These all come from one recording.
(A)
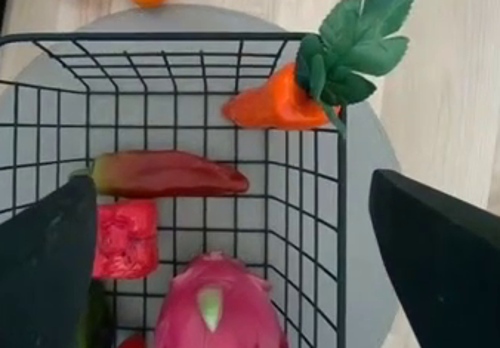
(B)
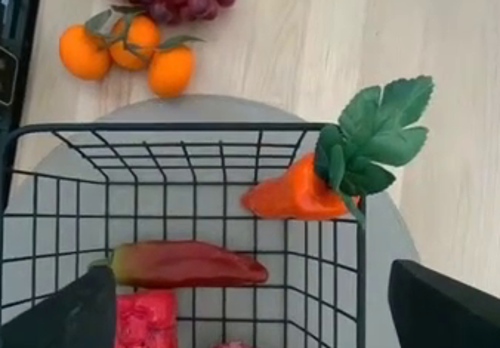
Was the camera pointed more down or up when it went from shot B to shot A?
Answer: down
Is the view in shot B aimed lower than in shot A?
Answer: no
